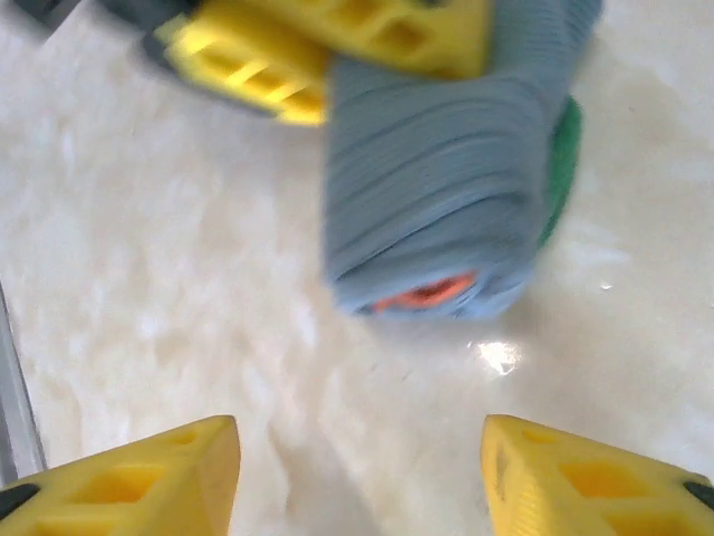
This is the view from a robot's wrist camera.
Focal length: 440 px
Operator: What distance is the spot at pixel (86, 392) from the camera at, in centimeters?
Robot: Approx. 16.1 cm.
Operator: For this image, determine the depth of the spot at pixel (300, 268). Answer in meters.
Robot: Approx. 0.145 m.
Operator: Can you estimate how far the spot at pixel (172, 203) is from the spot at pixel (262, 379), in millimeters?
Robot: Approx. 82 mm.
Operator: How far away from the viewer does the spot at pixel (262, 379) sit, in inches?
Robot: Approx. 5.5 in.
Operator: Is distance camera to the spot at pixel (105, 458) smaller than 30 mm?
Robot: No.
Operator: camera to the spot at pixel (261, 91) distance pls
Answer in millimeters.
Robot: Approx. 108 mm.
